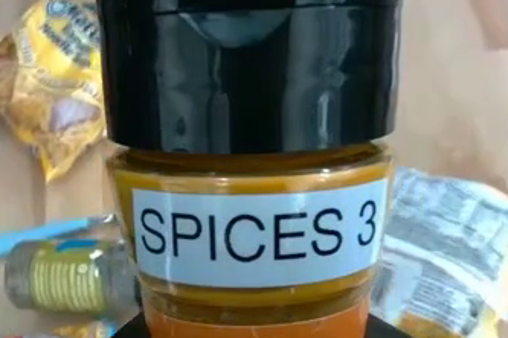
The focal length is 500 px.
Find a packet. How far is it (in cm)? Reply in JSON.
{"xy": [37, 76], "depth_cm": 35.2}
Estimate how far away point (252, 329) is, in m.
0.066
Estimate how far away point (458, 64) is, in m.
0.345
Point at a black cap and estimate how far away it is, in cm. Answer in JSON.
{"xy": [250, 55], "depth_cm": 5.7}
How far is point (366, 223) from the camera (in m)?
0.065
